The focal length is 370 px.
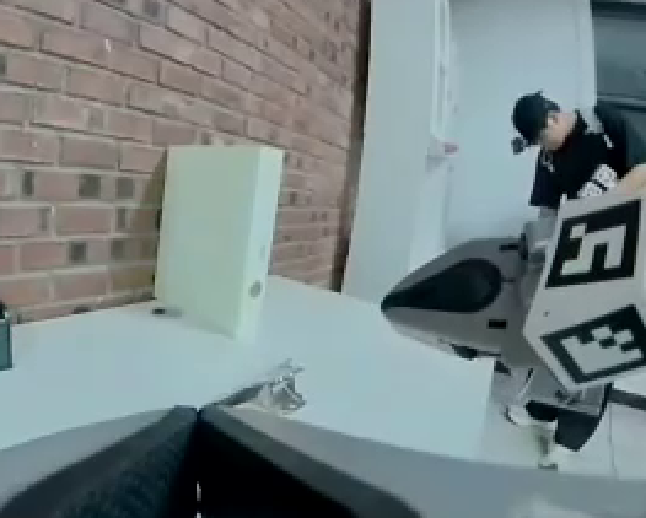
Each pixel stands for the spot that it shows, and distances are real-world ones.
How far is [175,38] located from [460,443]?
2.698ft

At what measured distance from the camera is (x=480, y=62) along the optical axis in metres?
2.385

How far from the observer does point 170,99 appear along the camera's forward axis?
0.650 metres

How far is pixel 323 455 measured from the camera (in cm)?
8.7

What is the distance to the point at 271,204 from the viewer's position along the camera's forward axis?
60.4cm

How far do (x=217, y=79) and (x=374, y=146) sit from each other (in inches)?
32.46

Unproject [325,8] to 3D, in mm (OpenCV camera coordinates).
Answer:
(57, -862, 1165)

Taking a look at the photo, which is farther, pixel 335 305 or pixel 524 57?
pixel 524 57

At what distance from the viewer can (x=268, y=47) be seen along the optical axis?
91.1cm

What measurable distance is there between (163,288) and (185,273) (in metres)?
0.080

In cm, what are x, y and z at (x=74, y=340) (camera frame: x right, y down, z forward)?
(-35.6, 13.0, 46.1)

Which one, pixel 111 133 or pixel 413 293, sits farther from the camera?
pixel 111 133

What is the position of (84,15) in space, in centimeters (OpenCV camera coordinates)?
(-35.9, -40.2, 44.0)

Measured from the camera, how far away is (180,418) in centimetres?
9.7

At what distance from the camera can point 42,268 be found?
0.481 metres

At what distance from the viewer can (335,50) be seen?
4.185 feet

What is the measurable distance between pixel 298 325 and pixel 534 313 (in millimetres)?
556

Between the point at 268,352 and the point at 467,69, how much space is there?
2546 mm

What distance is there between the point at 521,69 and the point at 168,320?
8.798 feet

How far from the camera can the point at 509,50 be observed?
230.9 cm

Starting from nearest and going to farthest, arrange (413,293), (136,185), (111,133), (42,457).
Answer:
(42,457) → (413,293) → (111,133) → (136,185)

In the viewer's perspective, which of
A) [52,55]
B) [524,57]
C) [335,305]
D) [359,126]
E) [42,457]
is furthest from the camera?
[524,57]

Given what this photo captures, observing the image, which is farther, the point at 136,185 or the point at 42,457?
the point at 136,185
